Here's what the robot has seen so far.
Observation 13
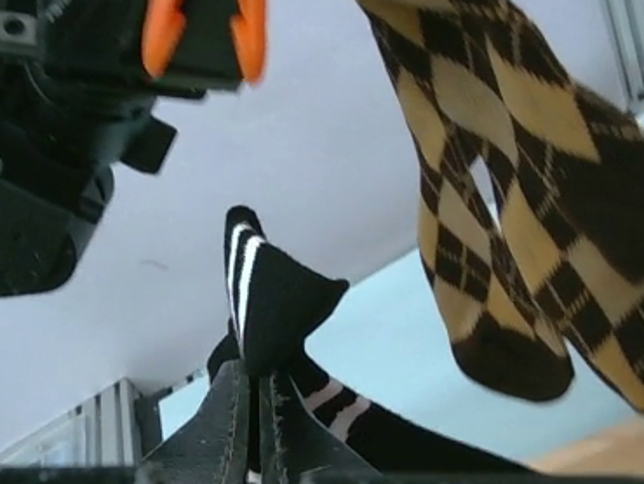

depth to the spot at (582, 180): 169mm
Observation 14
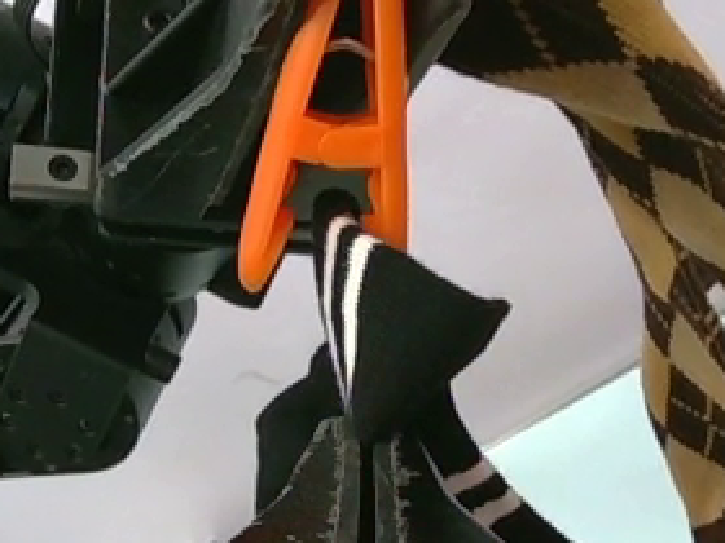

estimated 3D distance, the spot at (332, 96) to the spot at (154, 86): 61mm
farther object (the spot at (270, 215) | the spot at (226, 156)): The spot at (226, 156)
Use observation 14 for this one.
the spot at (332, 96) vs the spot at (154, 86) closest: The spot at (332, 96)
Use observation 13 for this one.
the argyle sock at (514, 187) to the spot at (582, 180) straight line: 27mm
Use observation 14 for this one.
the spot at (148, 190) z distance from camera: 196mm
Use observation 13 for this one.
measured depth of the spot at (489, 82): 166mm
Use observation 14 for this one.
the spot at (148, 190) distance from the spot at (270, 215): 49mm
